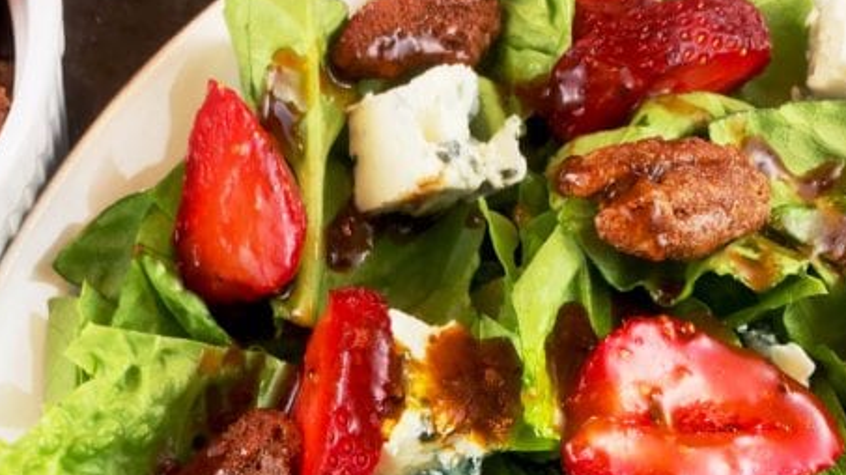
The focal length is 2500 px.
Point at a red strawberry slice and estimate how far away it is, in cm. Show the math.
Location: (688, 427)
Edge pixels: (566, 416), (841, 442)
Size in the image = sqrt((841 - 566)^2 + (442 - 416)^2) = 276 px
Physical size ≈ 4.0 cm
Distance = focal length * physical size / size in the image = 2500 * 4.0 / 276 = 36.2 cm
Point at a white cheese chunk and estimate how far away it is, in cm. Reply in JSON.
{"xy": [423, 436], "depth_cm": 35.3}
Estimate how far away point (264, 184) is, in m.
0.36
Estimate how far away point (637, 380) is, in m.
0.36
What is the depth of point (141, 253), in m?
0.36
